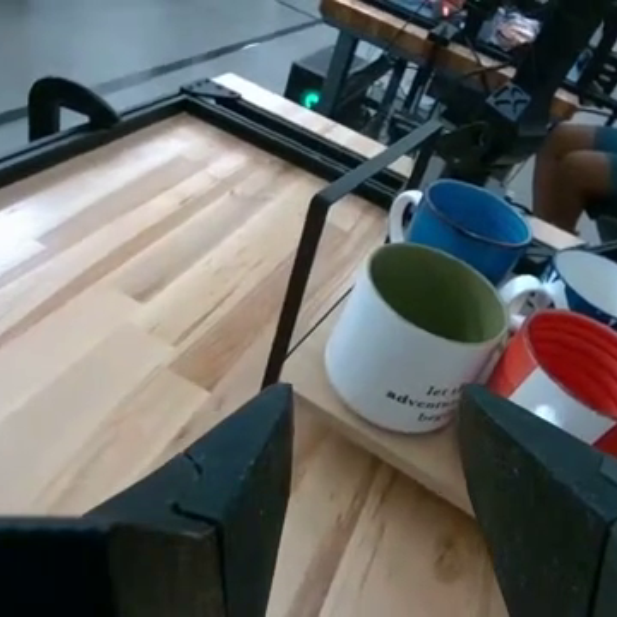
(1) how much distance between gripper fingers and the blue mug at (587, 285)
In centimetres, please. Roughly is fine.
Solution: 31 centimeters
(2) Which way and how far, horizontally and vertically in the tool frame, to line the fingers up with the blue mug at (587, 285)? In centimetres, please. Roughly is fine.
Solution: right: 16 centimeters / down: 5 centimeters
